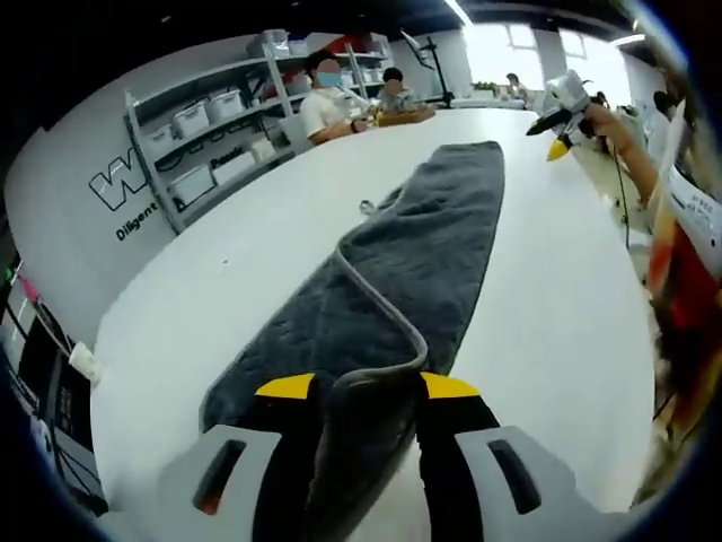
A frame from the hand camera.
In this picture, how far from the camera is the spot at pixel (x=289, y=78)? Report lengths in inches. It's 94 inches away.
Where along the depth axis is the spot at pixel (x=487, y=195), counting from the camera? Report lengths in inches. Depth: 12 inches.
Need to know the nearer one: the spot at pixel (x=334, y=137) or the spot at pixel (x=522, y=338). The spot at pixel (x=522, y=338) is closest.
